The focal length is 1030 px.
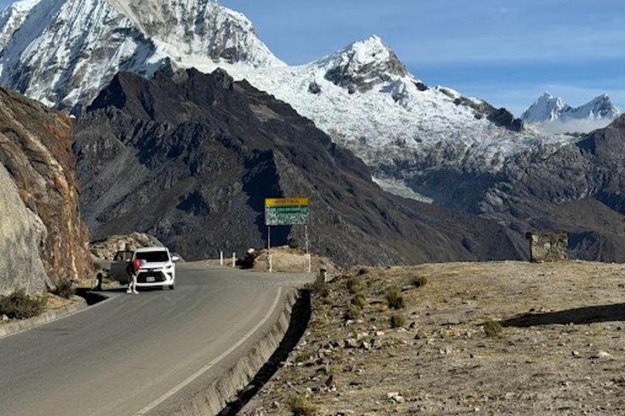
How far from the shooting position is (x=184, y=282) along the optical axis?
47.8 meters

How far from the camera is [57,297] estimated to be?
34.1m

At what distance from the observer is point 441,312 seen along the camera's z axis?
25.3 m

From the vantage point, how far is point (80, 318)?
90.6ft

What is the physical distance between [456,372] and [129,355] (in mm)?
6958

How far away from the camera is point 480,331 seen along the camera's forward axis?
67.6 feet

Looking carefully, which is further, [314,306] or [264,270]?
[264,270]

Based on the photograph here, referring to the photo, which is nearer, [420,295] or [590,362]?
[590,362]

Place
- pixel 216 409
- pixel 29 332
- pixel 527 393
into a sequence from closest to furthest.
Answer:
pixel 527 393
pixel 216 409
pixel 29 332

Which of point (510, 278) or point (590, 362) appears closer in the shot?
point (590, 362)

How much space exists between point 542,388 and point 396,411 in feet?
6.43

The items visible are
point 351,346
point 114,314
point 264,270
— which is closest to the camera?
point 351,346

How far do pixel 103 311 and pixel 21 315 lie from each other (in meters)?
3.86

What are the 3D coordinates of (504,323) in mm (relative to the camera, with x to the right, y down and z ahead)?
(3990, 2414, 21480)

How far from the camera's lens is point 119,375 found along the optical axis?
17.0 m

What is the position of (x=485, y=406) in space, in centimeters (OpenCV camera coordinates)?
(207, 239, 1238)

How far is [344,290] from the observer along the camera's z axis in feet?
124

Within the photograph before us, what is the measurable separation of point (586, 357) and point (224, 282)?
3246 cm

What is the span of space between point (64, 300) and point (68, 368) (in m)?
16.4

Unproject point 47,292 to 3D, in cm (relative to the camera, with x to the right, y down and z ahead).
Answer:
(-893, 286, 3471)

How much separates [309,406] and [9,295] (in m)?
17.2

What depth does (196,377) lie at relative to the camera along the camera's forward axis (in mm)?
17165

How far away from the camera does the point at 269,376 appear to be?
1931cm
